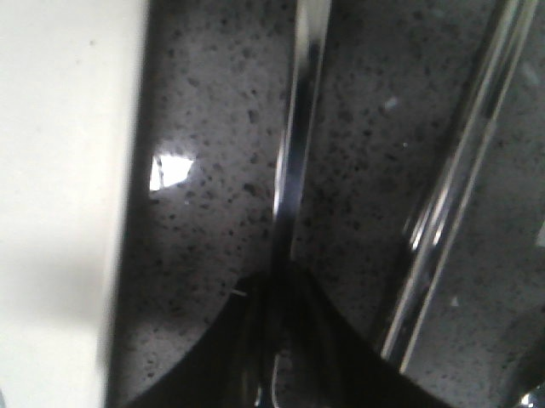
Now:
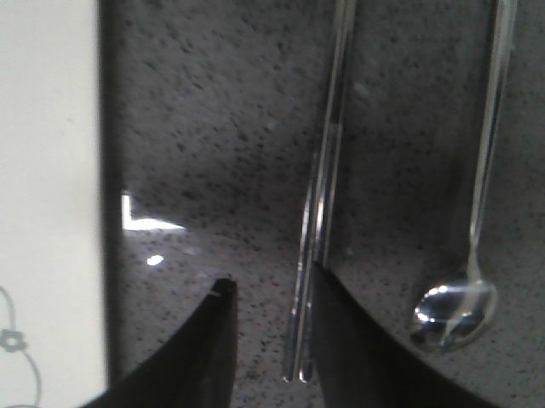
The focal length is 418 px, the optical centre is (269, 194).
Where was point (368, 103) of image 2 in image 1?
[535, 96]
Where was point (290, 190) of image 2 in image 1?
[395, 205]
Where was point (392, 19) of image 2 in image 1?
out of view
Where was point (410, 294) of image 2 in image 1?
[519, 367]
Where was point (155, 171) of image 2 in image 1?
[208, 146]
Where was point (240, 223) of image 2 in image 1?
[315, 239]
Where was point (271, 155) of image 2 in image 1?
[379, 150]
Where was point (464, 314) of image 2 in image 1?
out of view
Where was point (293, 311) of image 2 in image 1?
hidden
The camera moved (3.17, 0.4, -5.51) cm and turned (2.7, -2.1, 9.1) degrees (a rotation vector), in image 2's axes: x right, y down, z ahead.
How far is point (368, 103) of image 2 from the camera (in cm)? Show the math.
In image 1: (535, 96)
Lens distortion: small
Without the rotation = (535, 96) rotated by (-2.7, 2.1, -9.1) degrees = (536, 72)
Disparity in x = 536 − 368 = 168 px
Pixels from centre = 536 − 269 = 267 px
Depth = (focal length × move right − pixels from centre × move ahead) ÷ disparity = (418 × 3.17 − 267 × (-5.51)) ÷ 168 = (1325.06 − (-1471.17)) ÷ 168 = 2796.23 ÷ 168 = 16.6 cm
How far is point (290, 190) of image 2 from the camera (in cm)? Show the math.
In image 1: (395, 205)
Lens distortion: small
Without the rotation = (395, 205) rotated by (-2.7, 2.1, -9.1) degrees = (414, 203)
Disparity in x = 414 − 290 = 124 px
Pixels from centre = 414 − 269 = 145 px
Depth = (focal length × move right − pixels from centre × move ahead) ÷ disparity = (418 × 3.17 − 145 × (-5.51)) ÷ 124 = (1325.06 − (-798.95)) ÷ 124 = 2124.01 ÷ 124 = 17.1 cm
